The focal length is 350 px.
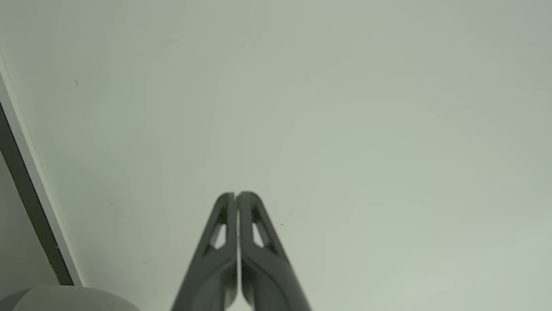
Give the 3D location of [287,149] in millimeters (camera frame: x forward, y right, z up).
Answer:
(715, 21, 12)

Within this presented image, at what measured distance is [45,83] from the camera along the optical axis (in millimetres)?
596

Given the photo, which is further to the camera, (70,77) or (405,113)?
(405,113)

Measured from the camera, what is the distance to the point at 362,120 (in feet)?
2.28

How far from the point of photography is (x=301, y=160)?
2.403 feet

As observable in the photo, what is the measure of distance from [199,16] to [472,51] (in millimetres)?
470

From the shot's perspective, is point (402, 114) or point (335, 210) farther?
point (335, 210)

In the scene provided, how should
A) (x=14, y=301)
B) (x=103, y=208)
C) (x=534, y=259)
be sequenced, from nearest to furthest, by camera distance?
(x=14, y=301) < (x=103, y=208) < (x=534, y=259)

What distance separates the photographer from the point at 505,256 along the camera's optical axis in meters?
0.93

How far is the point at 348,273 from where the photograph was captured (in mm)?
933

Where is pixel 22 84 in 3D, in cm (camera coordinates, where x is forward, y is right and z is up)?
(59.3, -47.6, 13.5)

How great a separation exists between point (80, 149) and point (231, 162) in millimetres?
319

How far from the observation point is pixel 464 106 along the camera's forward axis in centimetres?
69.7

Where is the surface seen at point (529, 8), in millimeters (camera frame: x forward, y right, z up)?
(612, 408, 238)

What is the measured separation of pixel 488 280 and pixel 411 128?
0.57 meters

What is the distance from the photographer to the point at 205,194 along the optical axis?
2.489ft

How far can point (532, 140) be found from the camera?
0.75 metres

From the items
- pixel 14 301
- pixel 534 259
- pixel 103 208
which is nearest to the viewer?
pixel 14 301

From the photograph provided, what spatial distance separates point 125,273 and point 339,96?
0.71 meters

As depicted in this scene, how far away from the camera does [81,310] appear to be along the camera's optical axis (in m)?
0.56

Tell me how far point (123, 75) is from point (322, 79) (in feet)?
1.18

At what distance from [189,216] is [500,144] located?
67.2 cm
